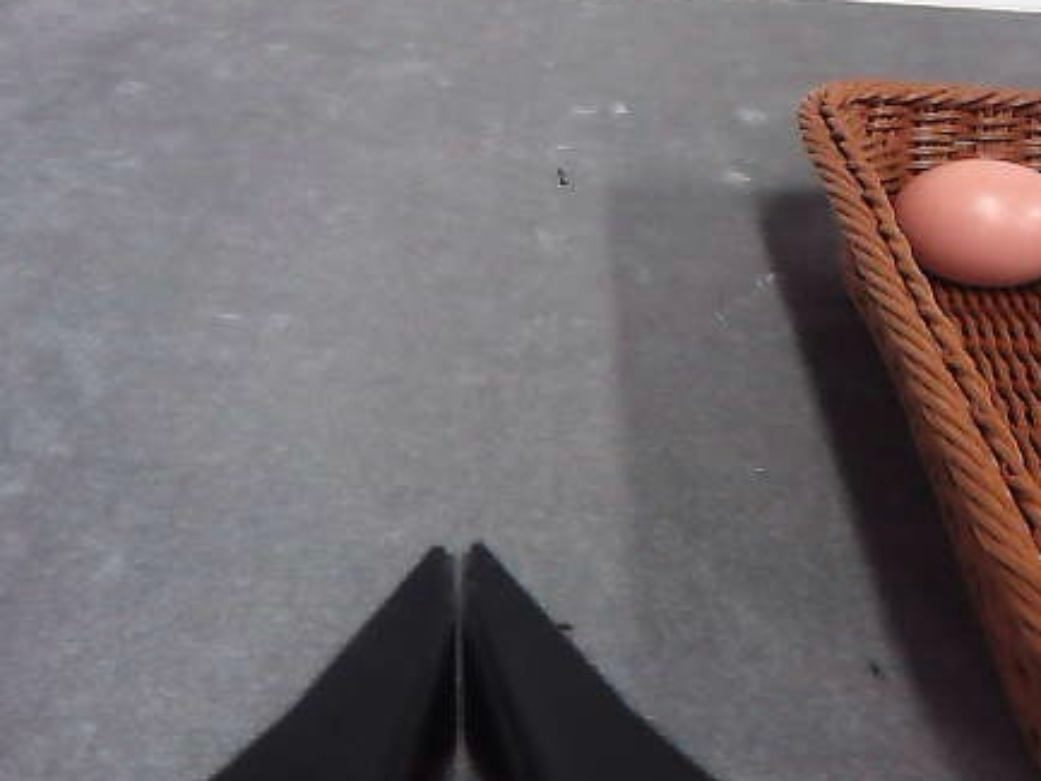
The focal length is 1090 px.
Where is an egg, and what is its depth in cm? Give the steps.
Pixel: (984, 222)
Endpoints: (988, 159), (988, 284)
Size in pixels = 284 - 159 = 125 px
True size ≈ 4.3 cm
Depth = focal length × true size / size in pixels = 1090 × 4.3 / 125 = 37.5 cm
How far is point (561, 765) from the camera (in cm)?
7.8
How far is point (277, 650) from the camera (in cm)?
25.5
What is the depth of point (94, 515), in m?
0.29
